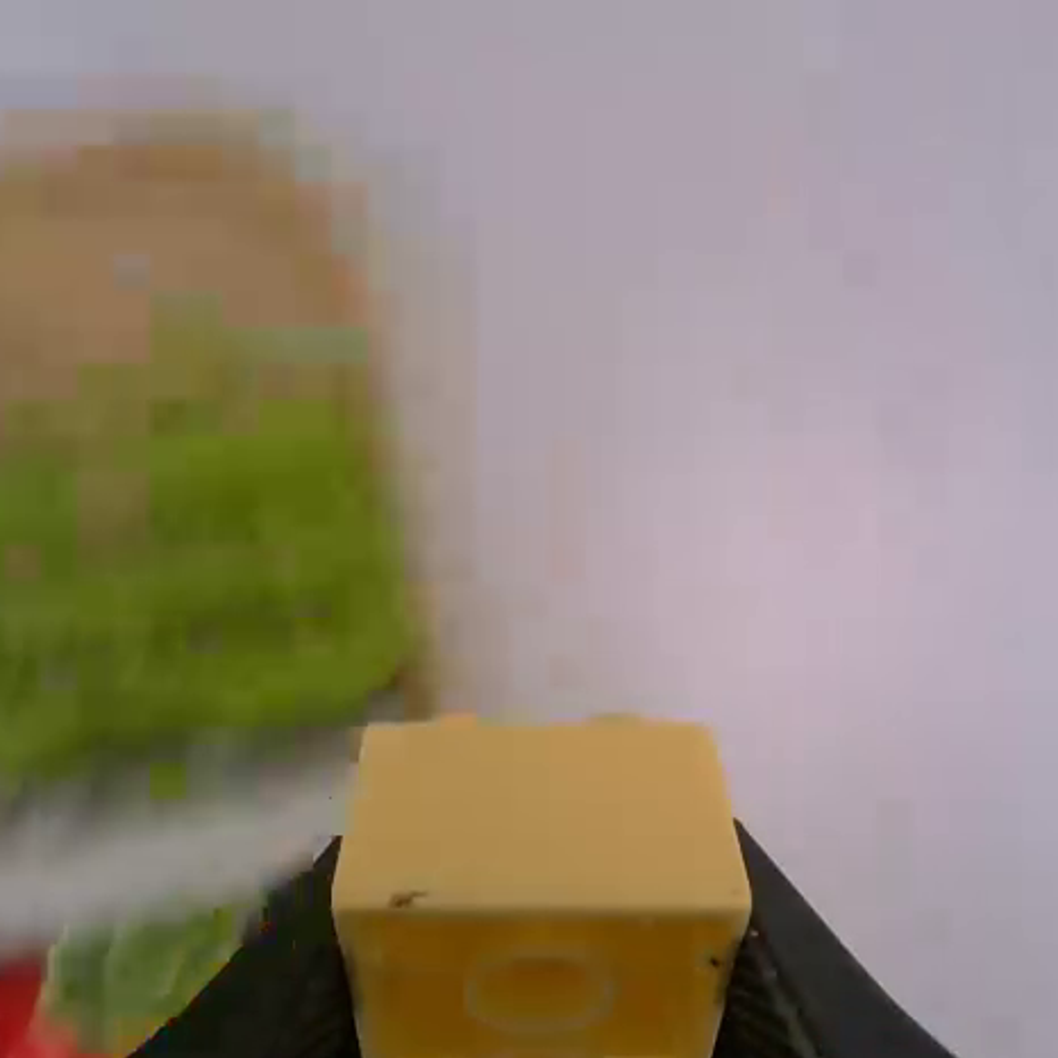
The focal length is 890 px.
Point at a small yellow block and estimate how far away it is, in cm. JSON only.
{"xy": [541, 895], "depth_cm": 6.5}
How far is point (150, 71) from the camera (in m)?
0.168
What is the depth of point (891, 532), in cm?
17.6
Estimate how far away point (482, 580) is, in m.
0.175
